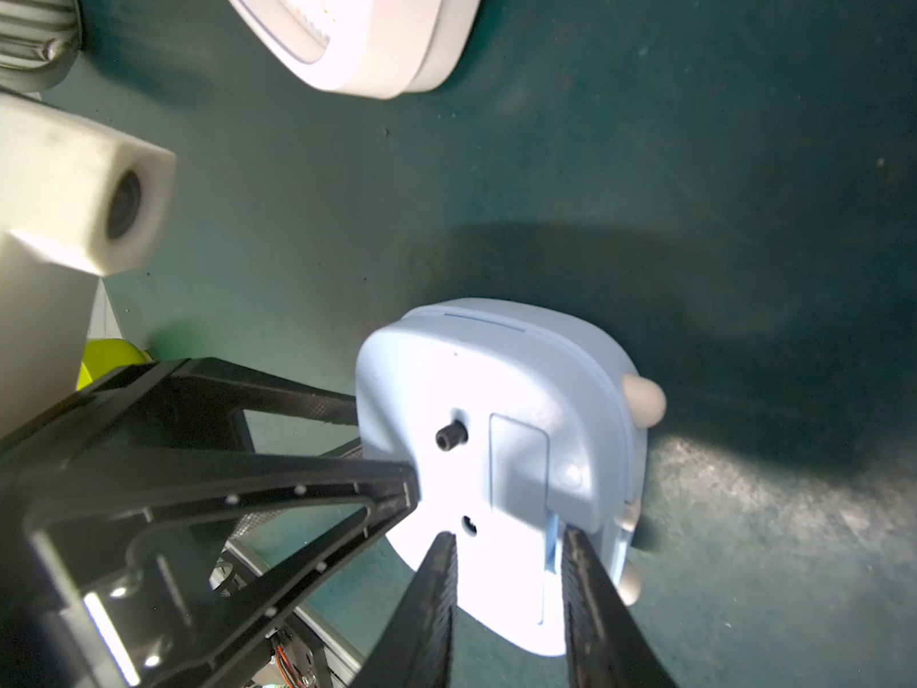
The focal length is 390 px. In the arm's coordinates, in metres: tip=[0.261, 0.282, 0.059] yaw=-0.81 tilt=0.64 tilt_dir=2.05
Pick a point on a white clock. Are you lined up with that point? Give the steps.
White clock: at (369, 43)
Where the gripper would land, going straight down: (521, 532)
Offset right in the picture ≈ -0.047 m
Offset up in the picture ≈ 0.113 m
Picture right, in the arm's axes = (cos(yaw), sin(yaw)) = (cos(-0.81), sin(-0.81)) = (0.689, -0.724)
Picture up, in the arm's axes = (-sin(yaw), cos(yaw)) = (0.724, 0.689)
Move = offset right · picture right + offset up · picture up = -0.047 · (0.689, -0.724) + 0.113 · (0.724, 0.689) = (0.049, 0.112) m
Goal = tip + move = (0.261, 0.282) + (0.049, 0.112) = (0.310, 0.394) m
Distance to move = √(0.049² + 0.112²) = 0.122 m
Lined up (within 0.02 m)? 0.122 ≥ 0.02, so no
